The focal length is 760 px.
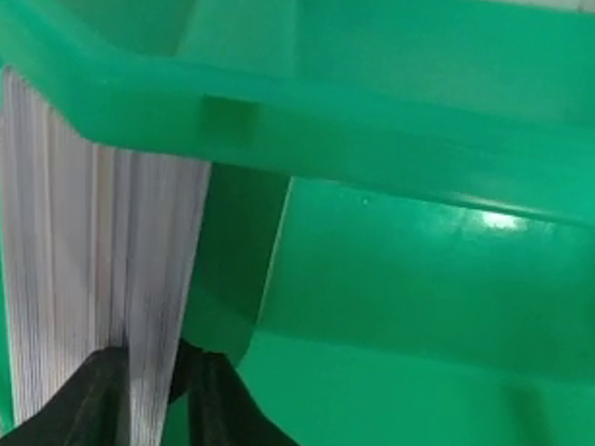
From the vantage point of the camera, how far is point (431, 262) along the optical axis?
0.190 m

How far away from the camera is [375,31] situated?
0.130m

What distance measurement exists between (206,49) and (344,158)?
0.022 metres

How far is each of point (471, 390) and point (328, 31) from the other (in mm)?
115

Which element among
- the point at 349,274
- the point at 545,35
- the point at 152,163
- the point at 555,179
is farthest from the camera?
the point at 349,274

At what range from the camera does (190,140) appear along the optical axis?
0.285ft

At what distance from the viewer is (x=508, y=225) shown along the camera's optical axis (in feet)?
0.604

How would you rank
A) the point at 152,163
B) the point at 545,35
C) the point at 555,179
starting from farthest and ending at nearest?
the point at 545,35 → the point at 152,163 → the point at 555,179

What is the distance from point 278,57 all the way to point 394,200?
3.61 inches

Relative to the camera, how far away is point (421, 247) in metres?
0.188

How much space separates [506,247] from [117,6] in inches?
4.39

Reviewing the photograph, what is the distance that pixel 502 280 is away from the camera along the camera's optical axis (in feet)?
0.633

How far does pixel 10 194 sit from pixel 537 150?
8.4 cm

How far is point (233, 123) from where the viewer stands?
0.280 ft

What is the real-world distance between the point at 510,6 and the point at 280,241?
0.235 feet

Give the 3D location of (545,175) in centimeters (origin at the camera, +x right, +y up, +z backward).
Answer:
(2.7, 0.5, -8.8)

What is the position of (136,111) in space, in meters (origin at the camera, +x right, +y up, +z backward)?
(-0.018, 0.013, -0.085)

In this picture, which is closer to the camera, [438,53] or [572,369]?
[438,53]

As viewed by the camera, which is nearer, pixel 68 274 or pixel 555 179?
pixel 555 179

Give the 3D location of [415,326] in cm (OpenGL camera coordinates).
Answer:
(3.0, -2.7, -20.2)

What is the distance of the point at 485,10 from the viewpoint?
5.99 inches

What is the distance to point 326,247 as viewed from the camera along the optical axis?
18.8cm

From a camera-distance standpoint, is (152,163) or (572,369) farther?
(572,369)
